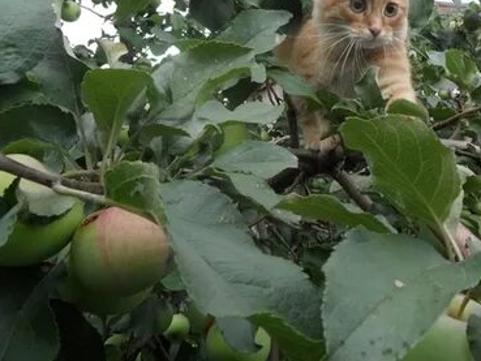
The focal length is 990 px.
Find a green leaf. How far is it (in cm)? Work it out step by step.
Position in the image: (407, 164)
Edge pixels: (355, 117), (450, 209)
Size in pixels = sqrt((450 - 355)^2 + (209 - 117)^2) = 132 px
Actual size ≈ 7.6 cm
Depth = focal length * actual size / size in pixels = 990 * 7.6 / 132 = 57.0 cm
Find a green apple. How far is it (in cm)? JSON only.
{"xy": [28, 227], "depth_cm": 56.8}
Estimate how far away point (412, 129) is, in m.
0.57
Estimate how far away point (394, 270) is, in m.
0.55
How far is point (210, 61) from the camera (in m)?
0.66
